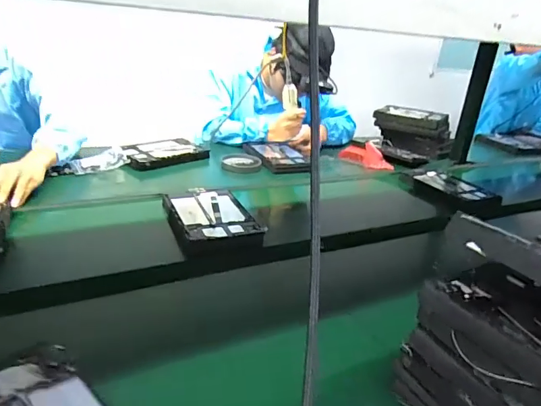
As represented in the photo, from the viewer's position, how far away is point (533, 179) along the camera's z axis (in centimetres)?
203.3

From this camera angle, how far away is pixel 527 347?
395 millimetres

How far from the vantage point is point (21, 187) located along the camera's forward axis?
2.882 feet

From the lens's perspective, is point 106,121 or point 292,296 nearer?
point 292,296

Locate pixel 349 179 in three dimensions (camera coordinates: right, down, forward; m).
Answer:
(0.252, -0.074, 1.366)

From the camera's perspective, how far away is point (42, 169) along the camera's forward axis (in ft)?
3.08

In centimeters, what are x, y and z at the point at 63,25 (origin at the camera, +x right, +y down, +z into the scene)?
(-56.8, -48.7, 117.7)

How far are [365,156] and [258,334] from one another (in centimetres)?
80.4

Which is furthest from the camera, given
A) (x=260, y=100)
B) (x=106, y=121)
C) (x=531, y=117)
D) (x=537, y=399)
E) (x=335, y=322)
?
(x=531, y=117)

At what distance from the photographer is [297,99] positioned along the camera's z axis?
128.5 centimetres

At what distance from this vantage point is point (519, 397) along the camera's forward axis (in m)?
0.40

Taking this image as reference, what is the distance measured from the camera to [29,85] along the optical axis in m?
1.15

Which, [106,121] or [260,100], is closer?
[106,121]

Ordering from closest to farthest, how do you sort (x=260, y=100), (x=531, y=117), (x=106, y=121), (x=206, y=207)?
1. (x=206, y=207)
2. (x=106, y=121)
3. (x=260, y=100)
4. (x=531, y=117)

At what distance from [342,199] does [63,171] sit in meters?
0.77

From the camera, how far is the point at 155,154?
1185 millimetres

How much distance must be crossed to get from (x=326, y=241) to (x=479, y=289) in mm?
423

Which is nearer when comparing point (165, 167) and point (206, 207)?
point (206, 207)

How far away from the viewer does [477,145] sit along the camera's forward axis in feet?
5.95

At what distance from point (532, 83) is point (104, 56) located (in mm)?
1709

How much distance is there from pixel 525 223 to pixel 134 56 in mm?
1417

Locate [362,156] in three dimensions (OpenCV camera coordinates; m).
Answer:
(0.290, -0.148, 1.354)

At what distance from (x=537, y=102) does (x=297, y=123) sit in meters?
1.38
